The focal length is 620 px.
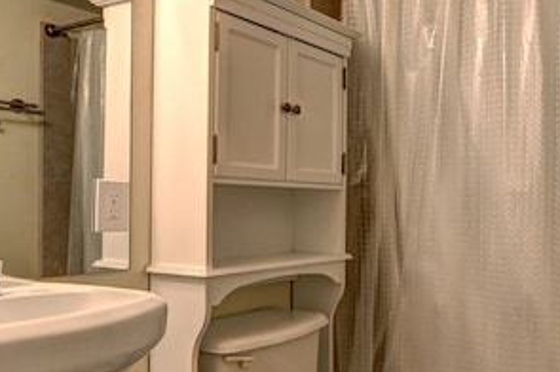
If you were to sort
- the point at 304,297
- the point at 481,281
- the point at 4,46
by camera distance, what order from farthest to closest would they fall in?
the point at 304,297 → the point at 481,281 → the point at 4,46

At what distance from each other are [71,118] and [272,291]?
847mm

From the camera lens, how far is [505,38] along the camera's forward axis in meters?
1.78

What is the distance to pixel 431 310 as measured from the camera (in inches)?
74.2

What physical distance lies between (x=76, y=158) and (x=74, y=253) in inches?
8.9

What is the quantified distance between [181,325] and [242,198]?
0.50 meters

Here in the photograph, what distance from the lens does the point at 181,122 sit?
1687 mm

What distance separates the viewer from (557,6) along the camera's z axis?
172 centimetres

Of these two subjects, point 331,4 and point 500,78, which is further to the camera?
point 331,4

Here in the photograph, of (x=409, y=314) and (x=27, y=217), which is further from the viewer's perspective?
(x=409, y=314)

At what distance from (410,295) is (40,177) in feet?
3.54

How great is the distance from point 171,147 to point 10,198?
1.28 ft

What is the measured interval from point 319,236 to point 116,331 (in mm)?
1084

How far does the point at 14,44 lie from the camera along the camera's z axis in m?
1.53

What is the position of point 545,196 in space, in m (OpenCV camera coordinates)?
(0.76, 0.02, 1.68)

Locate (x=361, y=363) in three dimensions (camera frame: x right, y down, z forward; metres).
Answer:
(0.27, 0.60, 2.04)

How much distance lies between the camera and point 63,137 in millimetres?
1604

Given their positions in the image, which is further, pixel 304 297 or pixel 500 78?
pixel 304 297

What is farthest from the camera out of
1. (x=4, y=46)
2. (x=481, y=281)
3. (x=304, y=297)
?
(x=304, y=297)

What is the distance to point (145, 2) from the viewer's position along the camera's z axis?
5.78 ft

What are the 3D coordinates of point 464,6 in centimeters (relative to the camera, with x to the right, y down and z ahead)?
(56, -54, 189)

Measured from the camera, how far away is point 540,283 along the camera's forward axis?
1667 mm

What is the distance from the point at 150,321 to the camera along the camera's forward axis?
44.9 inches
